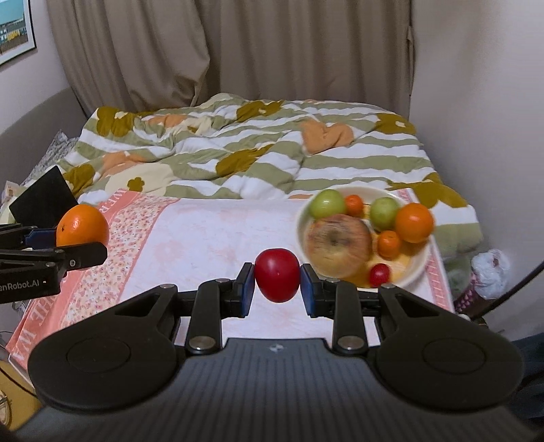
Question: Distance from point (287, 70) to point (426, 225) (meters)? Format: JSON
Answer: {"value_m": 1.293}

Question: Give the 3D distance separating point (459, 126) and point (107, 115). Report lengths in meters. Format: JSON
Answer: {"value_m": 1.602}

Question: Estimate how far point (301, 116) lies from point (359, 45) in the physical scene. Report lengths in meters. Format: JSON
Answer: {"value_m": 0.624}

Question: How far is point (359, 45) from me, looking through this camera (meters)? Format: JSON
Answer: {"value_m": 1.146}

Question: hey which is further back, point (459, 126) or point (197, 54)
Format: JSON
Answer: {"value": "point (197, 54)"}

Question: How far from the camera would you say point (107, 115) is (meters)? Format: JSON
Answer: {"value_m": 1.018}

